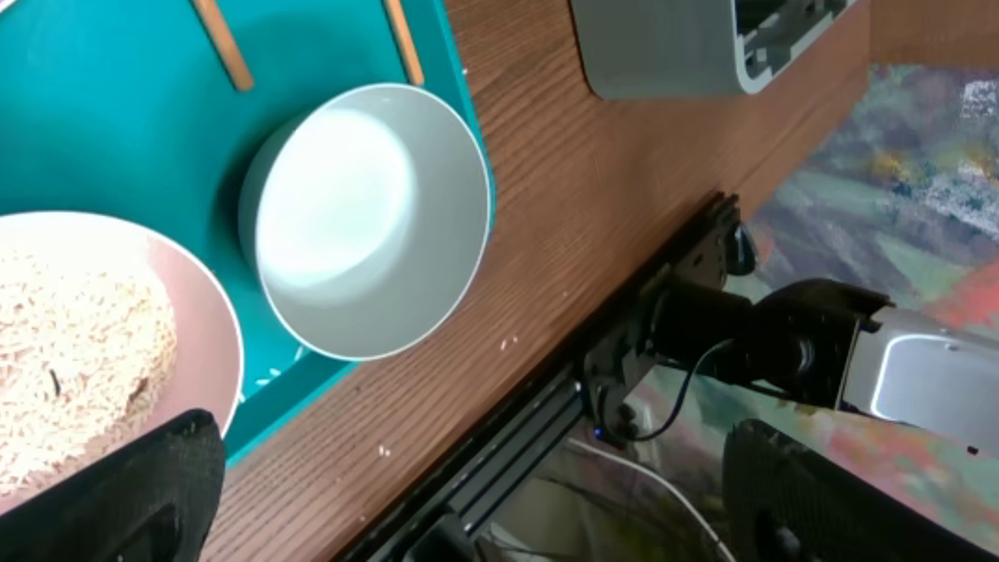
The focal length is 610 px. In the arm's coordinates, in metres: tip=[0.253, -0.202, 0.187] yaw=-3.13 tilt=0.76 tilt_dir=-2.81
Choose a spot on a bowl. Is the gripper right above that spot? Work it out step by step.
Bowl: pixel (365, 205)
Going straight down, the gripper lands at: (176, 248)
Error right in the image ≈ 0.102 m
Error up in the image ≈ -0.004 m
Image right, in the arm's axes = (cos(yaw), sin(yaw)) = (cos(-3.13), sin(-3.13)) = (-1.000, -0.012)
Image up, in the arm's axes = (-sin(yaw), cos(yaw)) = (0.012, -1.000)
Move = error right * image right + error up * image up = 0.102 * (-1.000, -0.012) + (-0.004) * (0.012, -1.000) = (-0.102, 0.003) m
Target = tip + move = (0.253, -0.202) + (-0.102, 0.003) = (0.151, -0.199) m
Distance to move = sqrt((-0.102)^2 + 0.003^2) = 0.102 m
Lined up (within 0.02 m)? 0.102 >= 0.02, so no
